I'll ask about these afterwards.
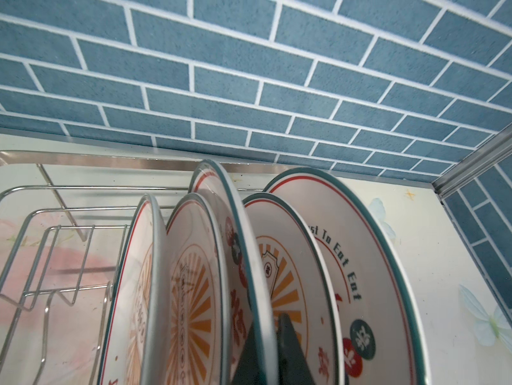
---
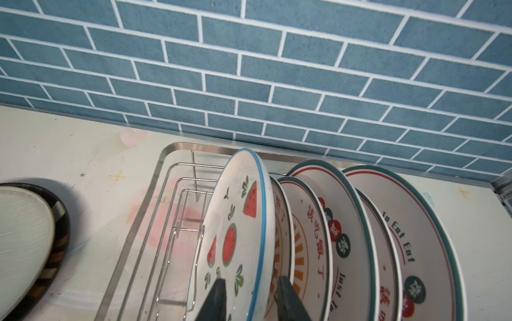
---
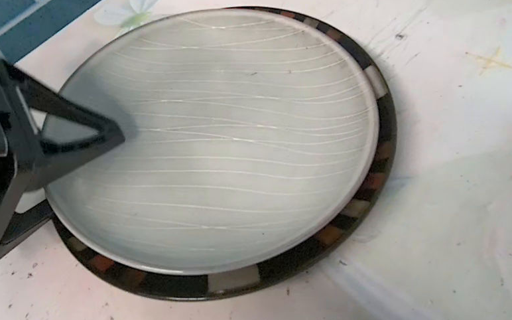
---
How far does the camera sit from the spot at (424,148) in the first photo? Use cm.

42.7

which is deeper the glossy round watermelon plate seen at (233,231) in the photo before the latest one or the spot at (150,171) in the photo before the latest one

spot at (150,171) in the photo before the latest one

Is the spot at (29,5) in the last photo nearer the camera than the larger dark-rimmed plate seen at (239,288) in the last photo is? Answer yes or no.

no

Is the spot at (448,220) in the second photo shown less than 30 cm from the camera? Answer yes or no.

no

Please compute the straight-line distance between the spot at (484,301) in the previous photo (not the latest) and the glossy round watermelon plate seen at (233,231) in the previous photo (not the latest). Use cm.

43.2

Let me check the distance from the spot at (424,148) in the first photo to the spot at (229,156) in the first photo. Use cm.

39.4

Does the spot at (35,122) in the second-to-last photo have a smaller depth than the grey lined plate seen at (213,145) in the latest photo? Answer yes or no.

no

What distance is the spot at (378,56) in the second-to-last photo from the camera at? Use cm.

32.9

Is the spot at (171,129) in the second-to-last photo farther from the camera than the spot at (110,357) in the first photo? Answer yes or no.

yes

